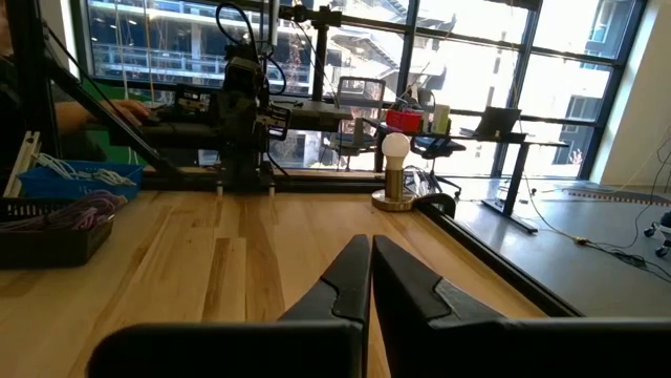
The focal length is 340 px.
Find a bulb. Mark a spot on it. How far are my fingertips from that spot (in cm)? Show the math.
Where the fingertips would meet: pixel (374, 249), depth ~ 10.9 cm
Bulb: pixel (396, 143), depth ~ 70.9 cm
Forward = object depth - fingertip depth = 70.9 - 10.9 = 60.0 cm
Right of the fingertips ~ 10.5 cm
Down from the fingertips ~ -11.7 cm
Distance = sqrt(forward**2 + right**2 + down**2) = sqrt(60.0**2 + 10.5**2 + (-11.7)**2) = 62.0 cm
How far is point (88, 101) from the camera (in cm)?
61.4
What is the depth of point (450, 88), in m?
3.832
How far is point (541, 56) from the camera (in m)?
4.009
